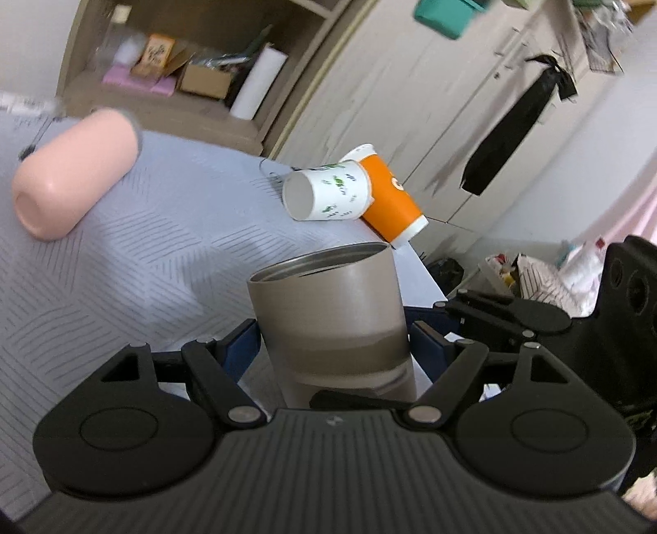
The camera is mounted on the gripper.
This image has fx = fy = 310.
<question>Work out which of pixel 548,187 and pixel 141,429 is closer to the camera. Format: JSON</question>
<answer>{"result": "pixel 141,429"}</answer>
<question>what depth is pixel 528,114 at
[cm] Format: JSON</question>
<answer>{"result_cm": 61}</answer>
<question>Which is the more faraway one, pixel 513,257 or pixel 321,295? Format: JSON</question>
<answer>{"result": "pixel 513,257"}</answer>
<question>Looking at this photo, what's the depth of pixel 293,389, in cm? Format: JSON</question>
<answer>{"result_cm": 13}</answer>
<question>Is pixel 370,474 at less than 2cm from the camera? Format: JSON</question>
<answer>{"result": false}</answer>
